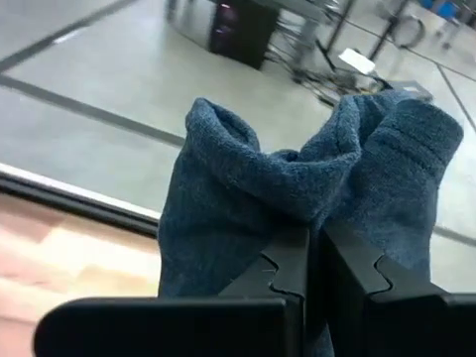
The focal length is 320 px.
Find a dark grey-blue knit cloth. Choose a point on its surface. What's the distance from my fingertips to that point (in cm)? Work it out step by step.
Where the fingertips would meet: pixel (317, 234), depth ≈ 10.9 cm
Dark grey-blue knit cloth: pixel (309, 178), depth ≈ 9.7 cm
Forward = object depth − fingertip depth = 9.7 − 10.9 = -1.2 cm
Right of the fingertips ≈ -0.4 cm
Down from the fingertips ≈ -1.9 cm
Total distance = √(forward² + right² + down²) = √((-1.2)² + (-0.4)² + (-1.9)²) = 2.3 cm
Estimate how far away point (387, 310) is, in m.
0.048
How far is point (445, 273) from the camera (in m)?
1.763
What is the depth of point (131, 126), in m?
1.757
